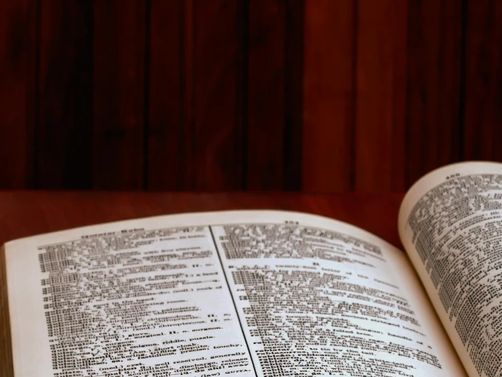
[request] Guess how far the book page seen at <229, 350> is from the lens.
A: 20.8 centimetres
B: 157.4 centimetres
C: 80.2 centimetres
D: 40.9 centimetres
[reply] C
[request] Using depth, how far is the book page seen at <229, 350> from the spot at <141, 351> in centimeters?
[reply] 3.3 centimetres
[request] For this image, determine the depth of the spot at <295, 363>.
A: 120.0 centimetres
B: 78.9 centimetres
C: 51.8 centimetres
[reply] B
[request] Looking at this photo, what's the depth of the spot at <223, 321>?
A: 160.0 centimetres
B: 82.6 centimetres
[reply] B
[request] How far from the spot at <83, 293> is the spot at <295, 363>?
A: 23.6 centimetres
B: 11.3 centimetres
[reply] B
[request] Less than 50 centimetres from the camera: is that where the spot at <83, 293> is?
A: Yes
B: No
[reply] B
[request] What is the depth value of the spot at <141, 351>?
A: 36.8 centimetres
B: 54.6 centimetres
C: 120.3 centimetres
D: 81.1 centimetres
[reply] D
